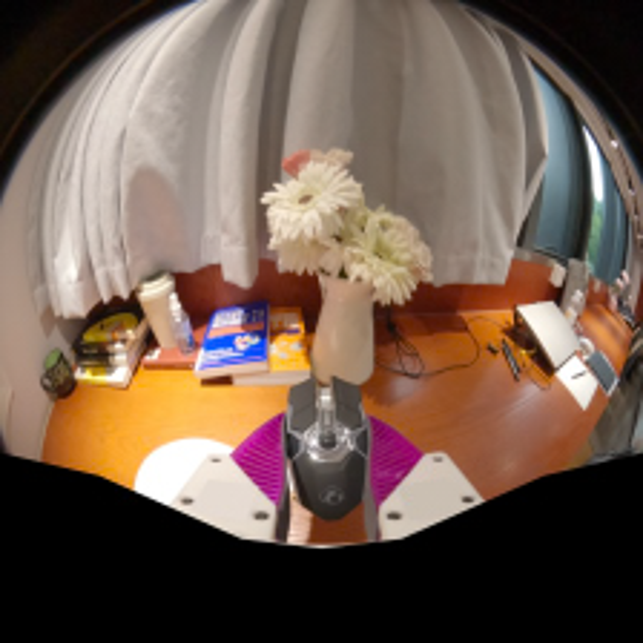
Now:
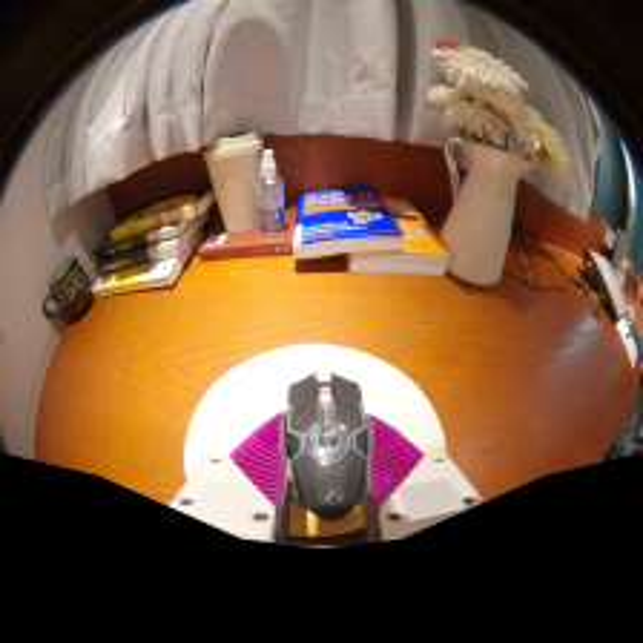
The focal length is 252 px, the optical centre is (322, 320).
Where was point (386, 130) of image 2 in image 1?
[243, 279]
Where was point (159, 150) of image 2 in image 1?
[104, 295]
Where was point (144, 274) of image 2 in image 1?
[108, 375]
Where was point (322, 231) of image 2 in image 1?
[213, 357]
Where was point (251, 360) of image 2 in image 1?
[167, 445]
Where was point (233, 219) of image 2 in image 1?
[163, 338]
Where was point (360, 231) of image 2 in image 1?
[239, 357]
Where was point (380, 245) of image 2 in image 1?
[250, 368]
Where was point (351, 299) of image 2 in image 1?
[231, 408]
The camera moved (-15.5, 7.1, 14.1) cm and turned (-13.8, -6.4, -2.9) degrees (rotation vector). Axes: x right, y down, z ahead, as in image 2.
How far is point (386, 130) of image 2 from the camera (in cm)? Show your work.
Match in image 1: (243, 279)
Lens distortion: too large to triangulate
Depth by eye ≈ 23.5 cm
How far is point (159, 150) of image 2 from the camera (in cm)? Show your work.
Match in image 1: (104, 295)
Lens distortion: too large to triangulate
Depth by eye ≈ 21.2 cm
